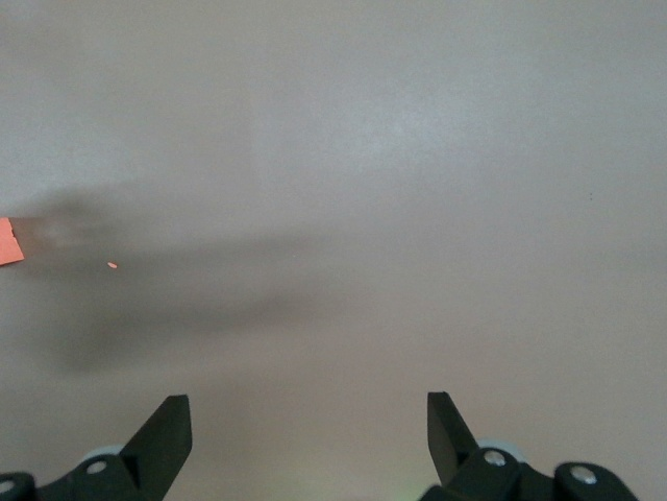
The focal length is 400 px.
[INFO] camera-to-orange block at (9, 239) distance: 570 millimeters
[INFO] pixel (634, 78) depth: 545 millimeters
[INFO] Distance (pixel (421, 401), the orange block at (9, 239)): 653 millimeters
[INFO] which farther pixel (156, 39) or pixel (440, 438): pixel (156, 39)
[INFO] measured distance pixel (359, 138) to pixel (634, 78): 383 millimeters
[INFO] pixel (250, 333) depth estimate: 608 millimeters
[INFO] range to pixel (359, 138): 558 millimeters
[INFO] depth order pixel (421, 401) vs pixel (487, 50) - farther: pixel (421, 401)
